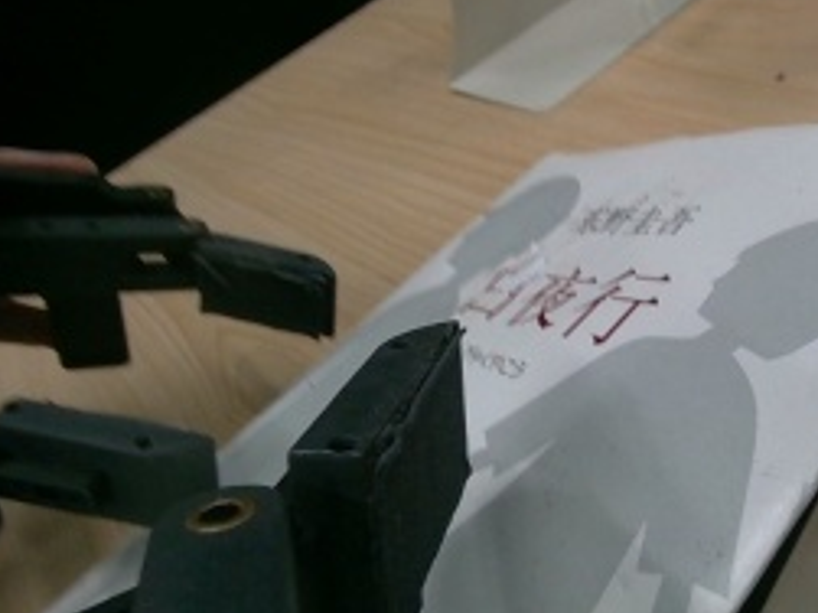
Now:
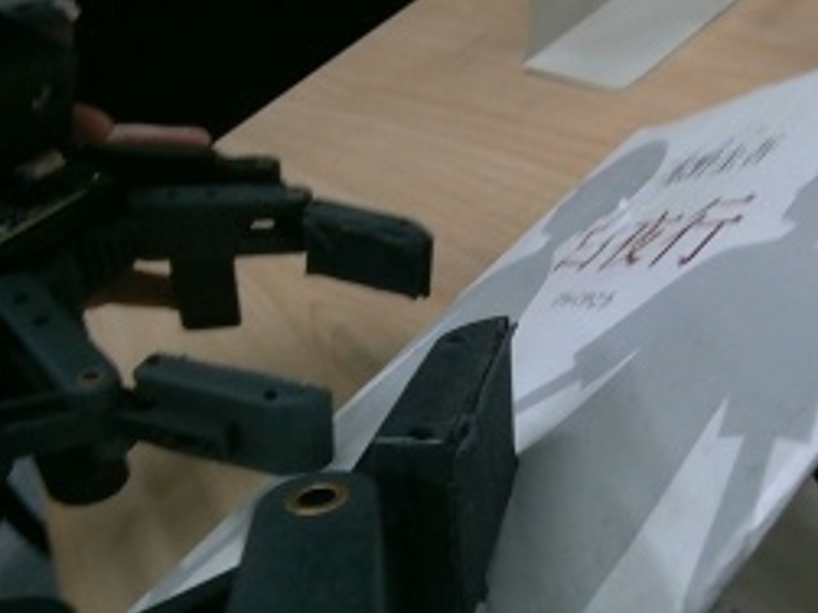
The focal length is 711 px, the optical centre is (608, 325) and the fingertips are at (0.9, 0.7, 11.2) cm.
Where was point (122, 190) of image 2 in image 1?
out of view
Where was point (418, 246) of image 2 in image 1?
[320, 284]
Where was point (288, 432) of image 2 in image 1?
[165, 481]
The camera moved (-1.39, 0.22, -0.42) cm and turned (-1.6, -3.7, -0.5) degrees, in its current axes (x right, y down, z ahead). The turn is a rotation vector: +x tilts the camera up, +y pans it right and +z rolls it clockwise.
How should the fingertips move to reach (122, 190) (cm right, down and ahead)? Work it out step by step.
In image 1: out of view, so can't triangulate
Depth ≈ 20.2 cm
Right of the camera ≈ -14.0 cm
Down from the camera ≈ -3.9 cm
From the fingertips = (right, down, depth) - fingertips = (-14.0, -3.9, 20.2) - (0.9, 0.7, 11.2) = (-14.9, -4.6, 9.0) cm
Between the fingers? no
